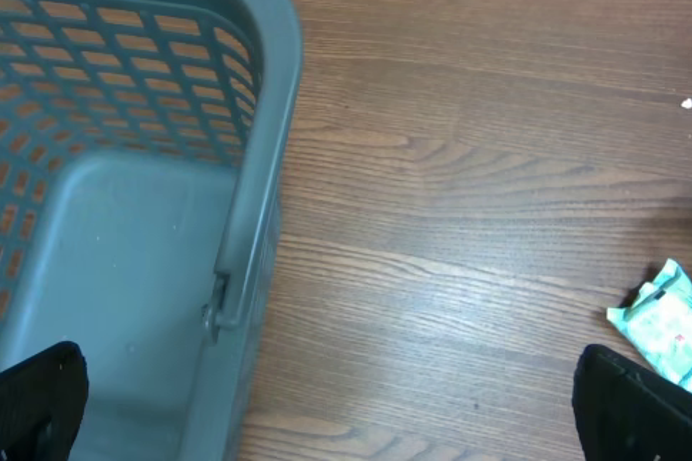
1. To center the grey basket at (83, 73) on the gripper's axis, what sideways and vertical motion is required (centimeters)?
Left by 17.9 cm, then up by 1.0 cm
2. left or right of the jaws: the green packet at (682, 333)
Right
3. Moving forward 50 cm along where it's aimed, does the hand stay short of the grey basket at (83, 73)? Answer yes or no.
No
4. Distance the end effector must still advance to come level with the green packet at (682, 333) (centimeters)?
23.4 cm
